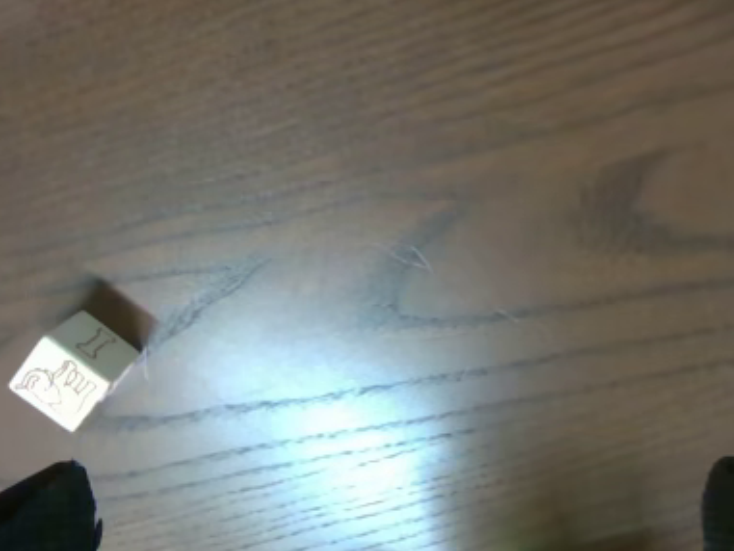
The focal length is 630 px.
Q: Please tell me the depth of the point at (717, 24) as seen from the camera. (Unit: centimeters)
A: 21.5
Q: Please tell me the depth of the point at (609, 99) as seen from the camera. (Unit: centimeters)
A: 22.5
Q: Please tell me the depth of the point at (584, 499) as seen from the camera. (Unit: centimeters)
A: 27.1
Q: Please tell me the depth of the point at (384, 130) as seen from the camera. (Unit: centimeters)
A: 23.5
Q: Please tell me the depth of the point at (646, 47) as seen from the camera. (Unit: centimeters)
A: 21.9
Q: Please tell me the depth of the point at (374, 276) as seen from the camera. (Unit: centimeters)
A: 25.1
